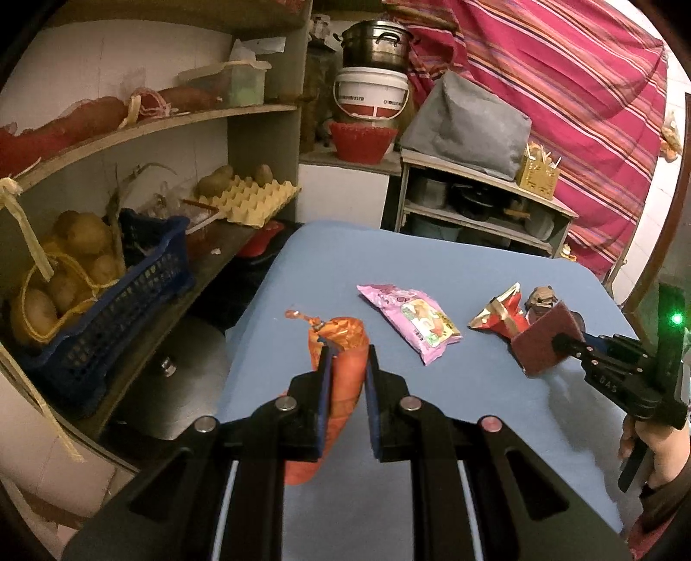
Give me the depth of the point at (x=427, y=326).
~10.7 in.
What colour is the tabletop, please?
The tabletop is blue.
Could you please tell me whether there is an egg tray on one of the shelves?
Yes, there is an egg tray on a shelf.
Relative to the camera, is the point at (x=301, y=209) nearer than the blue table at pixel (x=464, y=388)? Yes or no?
No.
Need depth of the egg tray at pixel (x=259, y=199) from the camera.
~27.3 in.
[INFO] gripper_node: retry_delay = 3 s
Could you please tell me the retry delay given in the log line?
The retry delay is 3 s.
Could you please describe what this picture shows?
A gripper reaches over a blue table with several shiny wrappers on it, while a second hand-held gripper is at the right and shelves of kitchen items stand around the table.
